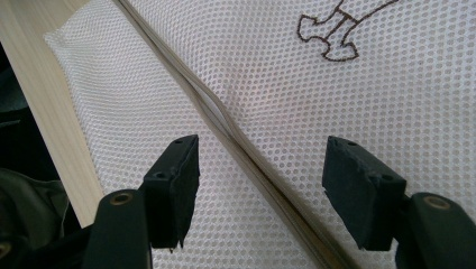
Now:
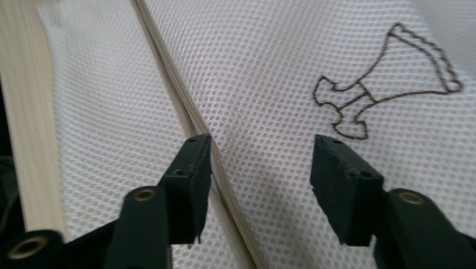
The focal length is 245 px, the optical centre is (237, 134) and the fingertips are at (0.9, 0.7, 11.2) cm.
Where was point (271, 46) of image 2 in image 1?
[247, 2]
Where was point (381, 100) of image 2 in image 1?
[362, 18]
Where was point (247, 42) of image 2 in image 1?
[224, 3]
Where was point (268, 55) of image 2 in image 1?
[247, 10]
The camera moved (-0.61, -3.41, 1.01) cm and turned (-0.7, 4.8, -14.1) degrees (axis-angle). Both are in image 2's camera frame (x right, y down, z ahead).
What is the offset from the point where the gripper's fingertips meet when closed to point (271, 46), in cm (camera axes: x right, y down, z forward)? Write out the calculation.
In image 1: (247, 2)
Lens distortion: small
With the camera's turn undone = (247, 2) rotated by (0.7, -4.8, 14.1) degrees = (259, 3)
Shift in y = 3 - 46 = -43 px
Pixels from centre = 3 - 134 = -131 px
Depth = (focal length × move down - pixels from centre × move ahead) / shift = (245 × (-3.41) - (-131) × 1.01) / (-43) = (-835.45 - (-132.31)) / (-43) = -703.14 / (-43) = 16.4 cm
Right of the camera = (x - centre x) × depth / focal length = (271 - 237) × 16.4 / 245 = 2.3 cm
Down from the camera = (y - centre y) × depth / focal length = (46 - 134) × 16.4 / 245 = -5.9 cm
From the fingertips = (right, down, depth) - fingertips = (2.3, -5.9, 16.4) - (0.9, 0.7, 11.2) = (1.4, -6.6, 5.2) cm
Between the fingers? no
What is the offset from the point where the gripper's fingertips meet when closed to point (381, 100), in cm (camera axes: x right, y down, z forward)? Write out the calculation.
In image 1: (362, 18)
Lens distortion: small
With the camera's turn undone = (362, 18) rotated by (0.7, -4.8, 14.1) degrees = (361, 50)
Shift in y = 50 - 100 = -50 px
Pixels from centre = 50 - 134 = -84 px
Depth = (focal length × move down - pixels from centre × move ahead) / shift = (245 × (-3.41) - (-84) × 1.01) / (-50) = (-835.45 - (-84.84)) / (-50) = -750.61 / (-50) = 15.0 cm
Right of the camera = (x - centre x) × depth / focal length = (381 - 237) × 15.0 / 245 = 8.8 cm
Down from the camera = (y - centre y) × depth / focal length = (100 - 134) × 15.0 / 245 = -2.1 cm
From the fingertips = (right, down, depth) - fingertips = (8.8, -2.1, 15.0) - (0.9, 0.7, 11.2) = (7.9, -2.8, 3.8) cm
Between the fingers? no
